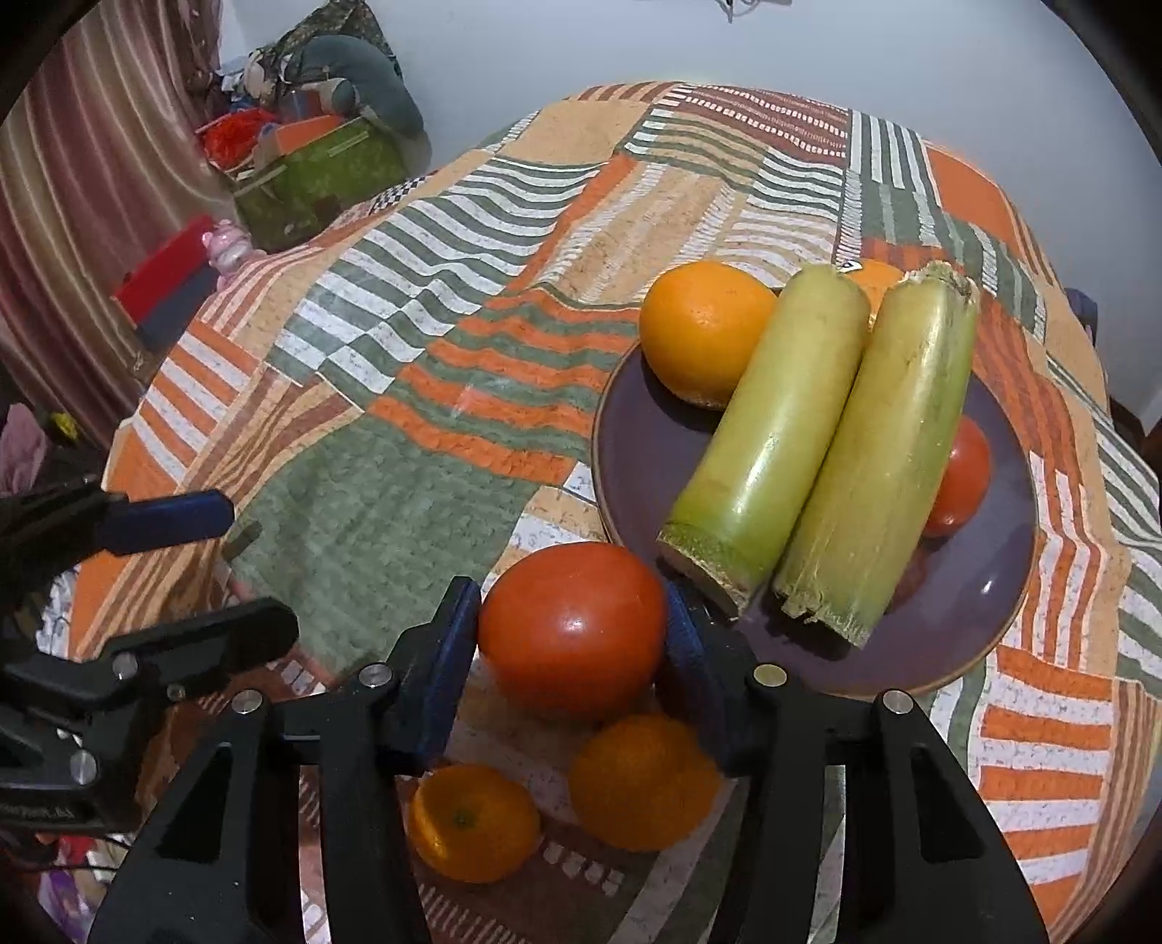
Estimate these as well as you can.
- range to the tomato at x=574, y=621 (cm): 9.7
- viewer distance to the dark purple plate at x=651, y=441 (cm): 16.9
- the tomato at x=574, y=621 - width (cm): 4.5
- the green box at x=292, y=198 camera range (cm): 94.5
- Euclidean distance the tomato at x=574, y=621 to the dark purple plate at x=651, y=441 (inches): 3.6
